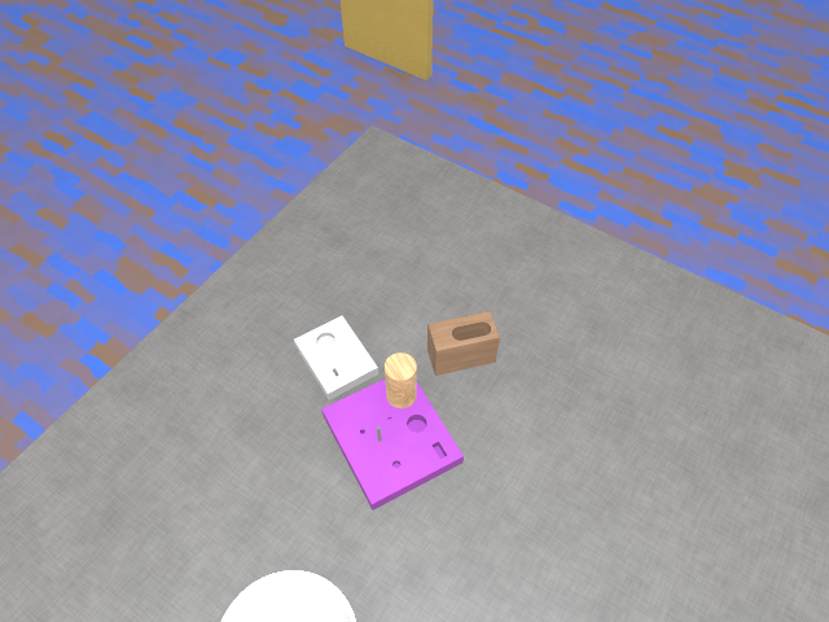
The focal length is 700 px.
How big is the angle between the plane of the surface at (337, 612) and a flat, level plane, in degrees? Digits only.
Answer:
51
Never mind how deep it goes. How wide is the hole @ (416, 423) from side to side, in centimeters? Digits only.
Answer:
2.4
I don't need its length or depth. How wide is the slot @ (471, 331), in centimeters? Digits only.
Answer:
2.1
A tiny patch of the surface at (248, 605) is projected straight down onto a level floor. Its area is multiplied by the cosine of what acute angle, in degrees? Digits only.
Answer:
52
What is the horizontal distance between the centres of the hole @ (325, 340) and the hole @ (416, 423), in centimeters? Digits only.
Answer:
16.9
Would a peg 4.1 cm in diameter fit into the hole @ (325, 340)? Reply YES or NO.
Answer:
NO
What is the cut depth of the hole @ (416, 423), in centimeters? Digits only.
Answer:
1.4
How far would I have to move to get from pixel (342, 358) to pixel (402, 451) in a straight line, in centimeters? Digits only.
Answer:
15.1
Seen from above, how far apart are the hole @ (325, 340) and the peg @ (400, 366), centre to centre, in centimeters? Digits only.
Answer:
12.9
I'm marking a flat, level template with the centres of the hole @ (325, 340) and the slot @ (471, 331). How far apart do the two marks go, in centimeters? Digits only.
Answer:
18.7
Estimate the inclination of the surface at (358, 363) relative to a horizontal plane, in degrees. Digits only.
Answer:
0
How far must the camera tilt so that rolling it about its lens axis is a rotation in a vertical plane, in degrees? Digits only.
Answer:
55
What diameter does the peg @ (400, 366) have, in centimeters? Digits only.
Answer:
3.7
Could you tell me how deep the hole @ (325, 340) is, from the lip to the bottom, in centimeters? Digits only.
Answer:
0.8
